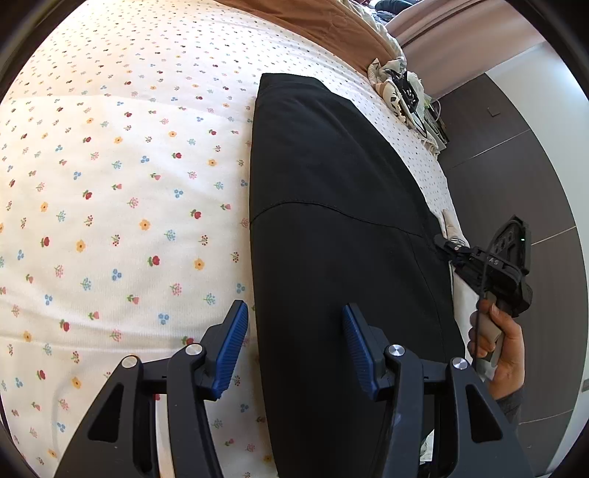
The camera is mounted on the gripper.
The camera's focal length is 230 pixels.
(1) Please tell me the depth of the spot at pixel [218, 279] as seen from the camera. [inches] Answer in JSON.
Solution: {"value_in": 6.1}
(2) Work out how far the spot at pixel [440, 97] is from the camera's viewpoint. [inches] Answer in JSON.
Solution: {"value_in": 47.8}
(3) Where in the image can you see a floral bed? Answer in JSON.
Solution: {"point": [110, 184]}
